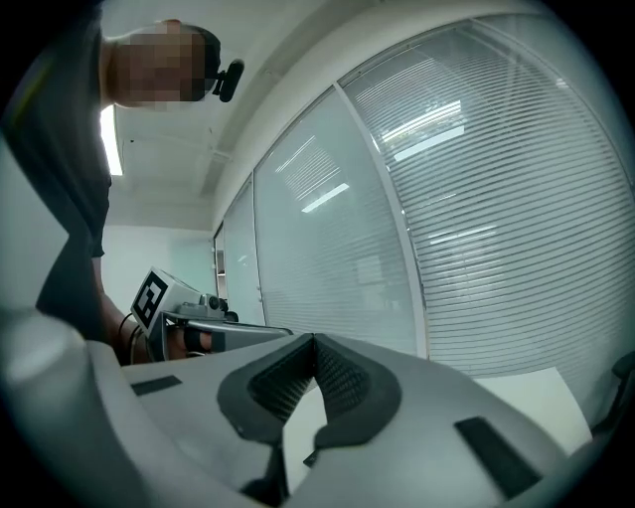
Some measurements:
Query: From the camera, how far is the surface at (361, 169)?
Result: I'd estimate 58.0 cm.
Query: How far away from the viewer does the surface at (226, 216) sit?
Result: The surface at (226, 216) sits about 188.7 cm away.
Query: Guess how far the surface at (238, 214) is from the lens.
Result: I'd say 153.6 cm.
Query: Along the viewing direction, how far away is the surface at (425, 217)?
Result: Approximately 42.0 cm.
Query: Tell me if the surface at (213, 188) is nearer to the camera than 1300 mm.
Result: no
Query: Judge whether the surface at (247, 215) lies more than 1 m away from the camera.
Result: yes
